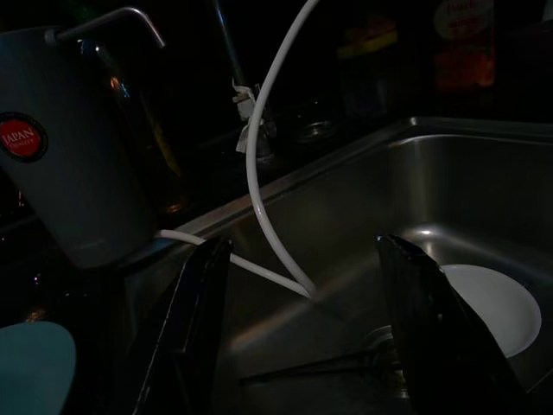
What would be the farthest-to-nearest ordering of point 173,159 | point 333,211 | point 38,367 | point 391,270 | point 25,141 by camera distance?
point 333,211
point 173,159
point 25,141
point 38,367
point 391,270

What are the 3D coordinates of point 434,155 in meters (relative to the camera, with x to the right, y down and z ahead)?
(0.232, -0.080, 0.531)

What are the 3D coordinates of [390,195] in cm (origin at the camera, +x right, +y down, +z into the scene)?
(17.0, -1.9, 54.7)

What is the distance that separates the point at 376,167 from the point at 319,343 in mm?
265

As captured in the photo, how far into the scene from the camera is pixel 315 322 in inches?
19.71

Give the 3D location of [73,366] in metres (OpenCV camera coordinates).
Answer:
(-0.139, 0.106, 0.236)

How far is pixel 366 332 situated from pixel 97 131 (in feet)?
1.321

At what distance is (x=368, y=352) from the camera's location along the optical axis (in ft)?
1.471

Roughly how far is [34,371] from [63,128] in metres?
0.202

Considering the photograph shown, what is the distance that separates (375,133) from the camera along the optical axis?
1.788ft

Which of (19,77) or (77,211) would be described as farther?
(77,211)

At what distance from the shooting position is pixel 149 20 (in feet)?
0.883

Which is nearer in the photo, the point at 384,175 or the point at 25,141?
the point at 25,141

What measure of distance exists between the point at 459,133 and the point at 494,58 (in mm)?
136

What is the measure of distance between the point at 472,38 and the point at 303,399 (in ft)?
1.782

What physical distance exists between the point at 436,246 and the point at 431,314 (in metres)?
0.525

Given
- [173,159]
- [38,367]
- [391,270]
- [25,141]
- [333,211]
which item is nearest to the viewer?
[391,270]

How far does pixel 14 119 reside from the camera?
30.1cm

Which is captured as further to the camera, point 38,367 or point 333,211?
point 333,211

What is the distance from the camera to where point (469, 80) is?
1.761 ft

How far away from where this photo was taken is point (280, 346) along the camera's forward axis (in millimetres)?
478

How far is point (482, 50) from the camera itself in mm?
513

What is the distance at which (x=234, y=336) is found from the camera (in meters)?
0.479
